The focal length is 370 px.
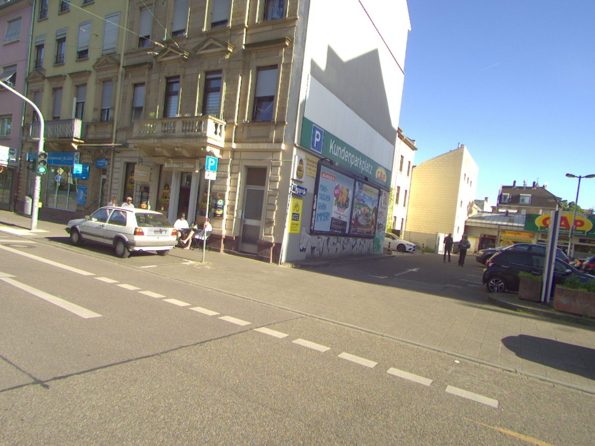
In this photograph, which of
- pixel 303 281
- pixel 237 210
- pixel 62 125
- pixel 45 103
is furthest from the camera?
pixel 45 103

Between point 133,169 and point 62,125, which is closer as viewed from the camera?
point 133,169

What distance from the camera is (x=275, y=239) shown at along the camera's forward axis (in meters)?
13.2

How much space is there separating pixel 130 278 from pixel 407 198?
137ft

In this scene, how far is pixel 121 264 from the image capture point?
396 inches

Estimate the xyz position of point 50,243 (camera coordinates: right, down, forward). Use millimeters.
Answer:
(-8113, 668, 12055)

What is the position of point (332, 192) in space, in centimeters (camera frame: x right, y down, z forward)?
(150, -127, 1578)

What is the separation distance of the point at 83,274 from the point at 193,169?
7.75 meters

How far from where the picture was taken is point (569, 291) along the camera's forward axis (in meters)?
8.93

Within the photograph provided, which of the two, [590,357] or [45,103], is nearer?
[590,357]

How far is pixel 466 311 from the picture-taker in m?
8.62

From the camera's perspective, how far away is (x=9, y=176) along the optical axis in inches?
935

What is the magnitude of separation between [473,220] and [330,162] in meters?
41.9

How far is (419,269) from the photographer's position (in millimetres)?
16990

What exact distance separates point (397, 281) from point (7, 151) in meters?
24.1

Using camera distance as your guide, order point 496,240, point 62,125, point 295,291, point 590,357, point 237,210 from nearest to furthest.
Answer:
point 590,357
point 295,291
point 237,210
point 62,125
point 496,240

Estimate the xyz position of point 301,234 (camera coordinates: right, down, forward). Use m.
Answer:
(0.14, 0.42, 13.93)

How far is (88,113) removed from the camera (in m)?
19.5

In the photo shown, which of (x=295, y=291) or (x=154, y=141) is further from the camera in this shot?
(x=154, y=141)

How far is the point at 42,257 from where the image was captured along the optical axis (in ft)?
30.7

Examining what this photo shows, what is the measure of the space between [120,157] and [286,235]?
1017 centimetres

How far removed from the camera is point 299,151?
13302 mm

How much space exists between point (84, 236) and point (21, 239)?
2.67 m
